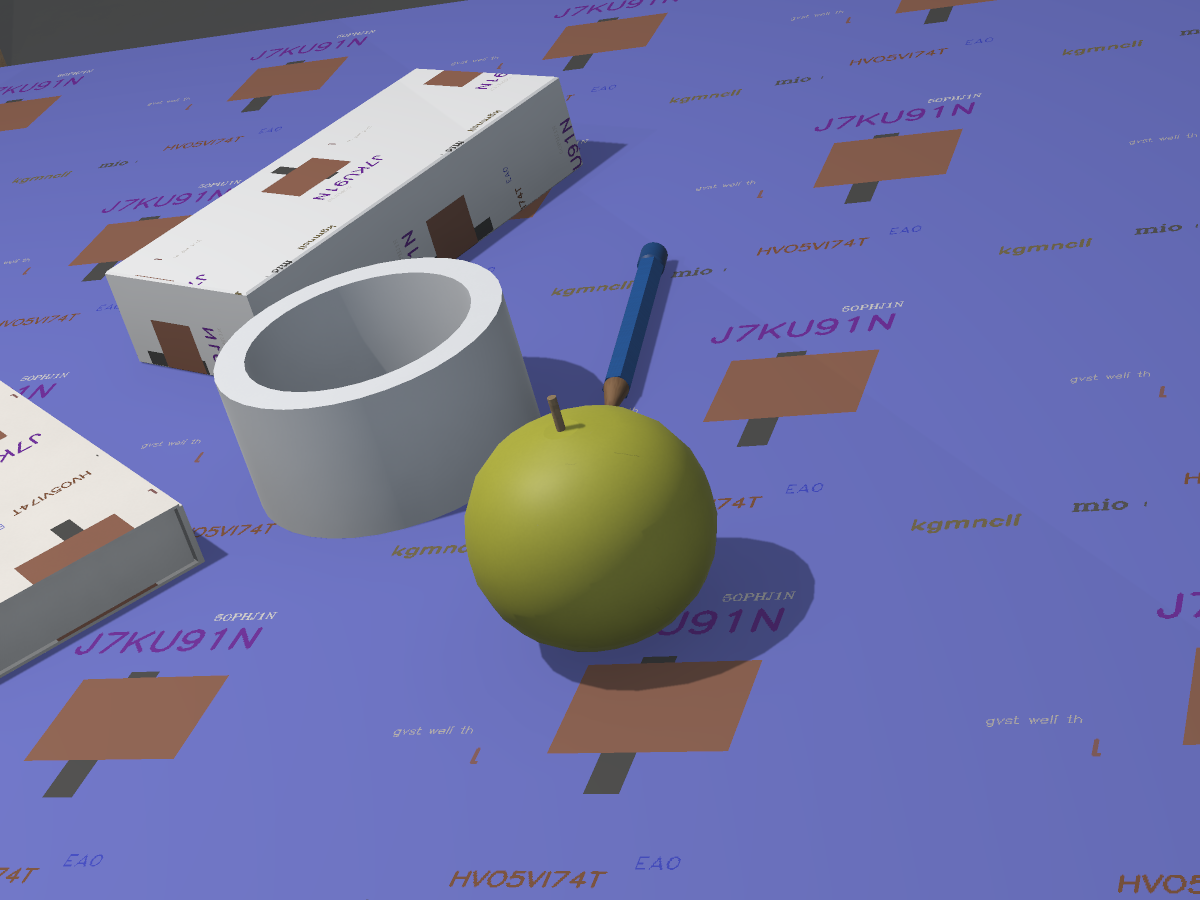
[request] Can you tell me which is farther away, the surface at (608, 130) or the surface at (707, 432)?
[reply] surface at (608, 130)
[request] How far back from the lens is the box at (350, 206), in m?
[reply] 0.882
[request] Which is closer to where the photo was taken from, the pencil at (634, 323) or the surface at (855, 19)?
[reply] pencil at (634, 323)
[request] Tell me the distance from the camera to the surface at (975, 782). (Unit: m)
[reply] 0.574
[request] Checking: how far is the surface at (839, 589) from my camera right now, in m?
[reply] 0.659
